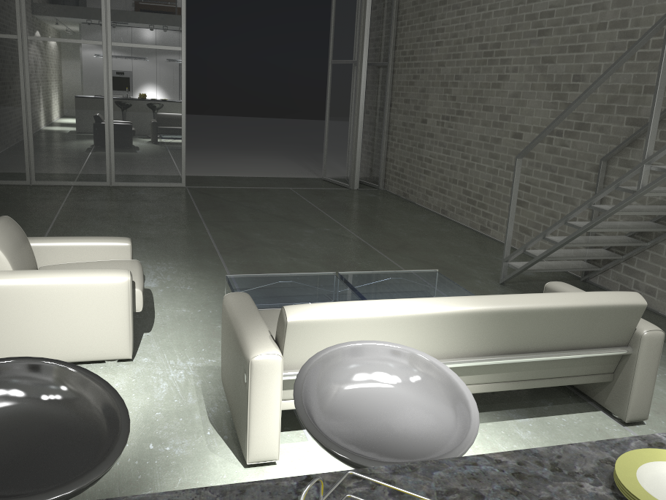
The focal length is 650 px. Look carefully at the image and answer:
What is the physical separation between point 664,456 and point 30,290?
3.17 meters

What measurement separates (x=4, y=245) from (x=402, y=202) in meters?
6.82

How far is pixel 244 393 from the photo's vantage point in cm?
271

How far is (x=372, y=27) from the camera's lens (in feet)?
35.3

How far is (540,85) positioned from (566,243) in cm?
245

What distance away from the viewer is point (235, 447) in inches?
115

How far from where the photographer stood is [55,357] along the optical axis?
11.7ft

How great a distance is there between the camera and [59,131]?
9.20m

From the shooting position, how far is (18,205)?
785cm

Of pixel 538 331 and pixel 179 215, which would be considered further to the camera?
pixel 179 215

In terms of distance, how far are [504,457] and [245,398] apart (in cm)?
171

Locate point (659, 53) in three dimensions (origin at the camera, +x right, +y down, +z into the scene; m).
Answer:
(2.58, -1.55, 5.16)

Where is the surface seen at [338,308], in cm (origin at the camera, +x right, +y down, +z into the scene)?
(2, 24, 271)

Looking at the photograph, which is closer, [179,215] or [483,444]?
[483,444]

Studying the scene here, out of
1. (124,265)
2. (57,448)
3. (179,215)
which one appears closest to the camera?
(57,448)

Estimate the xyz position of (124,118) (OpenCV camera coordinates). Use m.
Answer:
(-3.02, -1.91, 9.40)

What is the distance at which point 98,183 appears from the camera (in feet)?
31.2

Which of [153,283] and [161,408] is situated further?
[153,283]

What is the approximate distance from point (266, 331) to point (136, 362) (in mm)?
1251

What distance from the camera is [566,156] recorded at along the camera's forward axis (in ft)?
20.6

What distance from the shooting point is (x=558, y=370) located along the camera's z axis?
3237 millimetres

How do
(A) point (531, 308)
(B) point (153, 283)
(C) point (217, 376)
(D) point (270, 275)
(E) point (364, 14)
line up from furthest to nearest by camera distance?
(E) point (364, 14) > (B) point (153, 283) > (D) point (270, 275) > (C) point (217, 376) > (A) point (531, 308)

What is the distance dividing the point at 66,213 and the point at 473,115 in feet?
16.4
